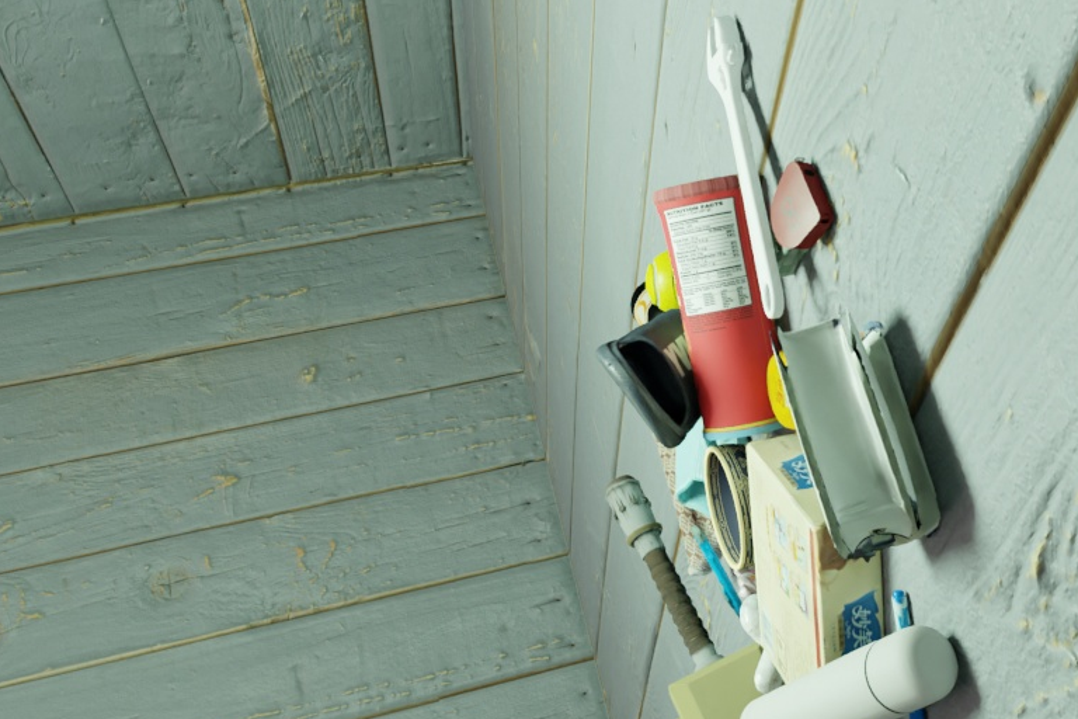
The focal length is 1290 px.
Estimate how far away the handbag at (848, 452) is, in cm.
87.9
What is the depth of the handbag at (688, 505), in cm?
142.2
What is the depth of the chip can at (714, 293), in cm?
109.1
